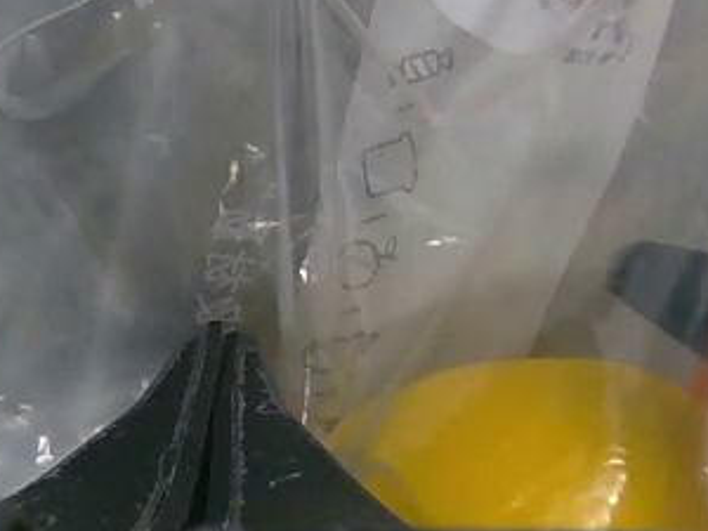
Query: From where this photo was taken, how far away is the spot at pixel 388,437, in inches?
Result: Roughly 6.2 in.
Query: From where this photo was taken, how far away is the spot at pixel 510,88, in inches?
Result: Roughly 6.0 in.
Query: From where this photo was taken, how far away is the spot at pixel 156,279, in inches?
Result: Roughly 5.6 in.
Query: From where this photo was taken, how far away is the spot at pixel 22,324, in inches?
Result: Roughly 5.4 in.
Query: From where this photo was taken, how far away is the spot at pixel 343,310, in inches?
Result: Roughly 6.2 in.
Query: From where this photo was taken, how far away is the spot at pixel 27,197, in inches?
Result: Roughly 5.1 in.
